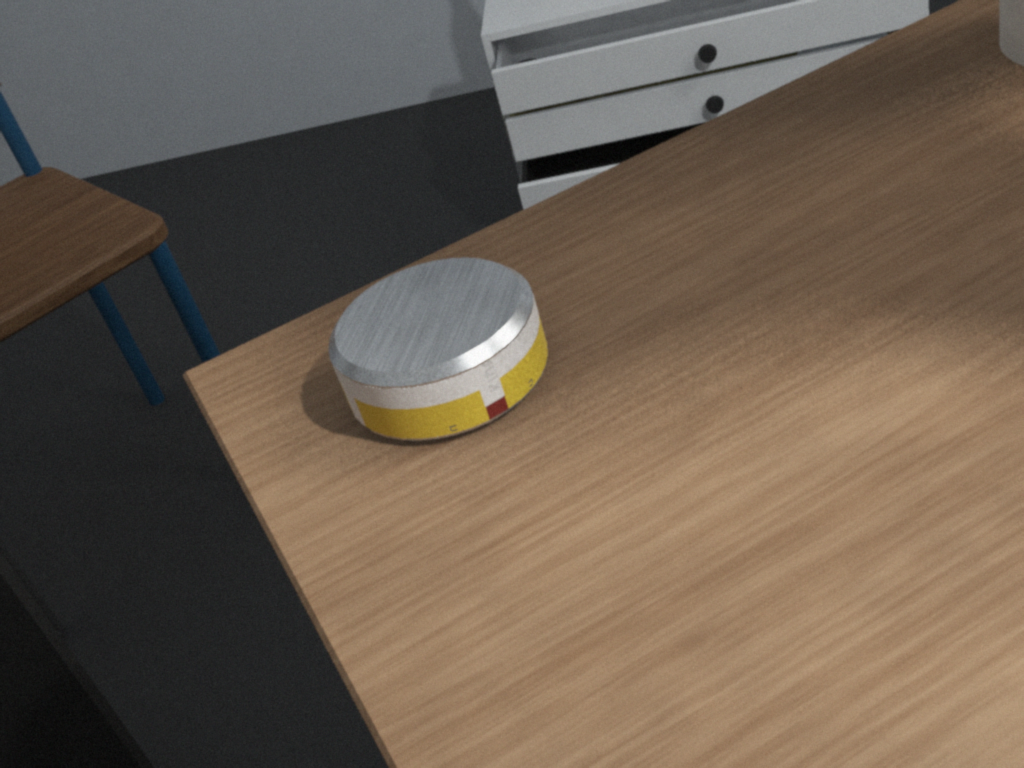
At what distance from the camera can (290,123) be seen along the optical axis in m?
2.905

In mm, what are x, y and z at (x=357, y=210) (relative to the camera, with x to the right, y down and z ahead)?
(-326, -366, 2490)

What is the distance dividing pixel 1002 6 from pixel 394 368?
368 mm

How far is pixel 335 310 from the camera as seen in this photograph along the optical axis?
0.558 m

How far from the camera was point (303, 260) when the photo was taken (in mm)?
2372

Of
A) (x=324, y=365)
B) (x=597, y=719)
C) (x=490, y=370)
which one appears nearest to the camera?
(x=597, y=719)

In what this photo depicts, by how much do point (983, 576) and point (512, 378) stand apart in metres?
0.184

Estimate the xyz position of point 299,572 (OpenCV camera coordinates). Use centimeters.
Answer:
(-7.6, 6.7, 42.1)

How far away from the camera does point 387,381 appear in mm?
443

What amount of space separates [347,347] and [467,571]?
0.112 meters

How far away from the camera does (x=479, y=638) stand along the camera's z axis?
0.376 m

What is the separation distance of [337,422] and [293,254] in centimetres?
197.2

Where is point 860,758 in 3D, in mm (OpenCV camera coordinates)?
(92, 99, 311)

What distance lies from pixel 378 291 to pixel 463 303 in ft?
0.144

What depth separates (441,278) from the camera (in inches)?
19.22

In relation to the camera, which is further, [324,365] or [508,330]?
[324,365]

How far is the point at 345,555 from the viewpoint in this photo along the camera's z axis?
0.422 metres

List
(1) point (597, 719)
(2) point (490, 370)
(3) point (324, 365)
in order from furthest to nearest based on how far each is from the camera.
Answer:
(3) point (324, 365), (2) point (490, 370), (1) point (597, 719)

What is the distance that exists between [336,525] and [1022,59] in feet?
1.338

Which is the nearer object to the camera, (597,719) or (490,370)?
(597,719)

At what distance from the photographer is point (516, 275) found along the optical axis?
478mm

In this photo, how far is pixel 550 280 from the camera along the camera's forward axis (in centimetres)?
53.3
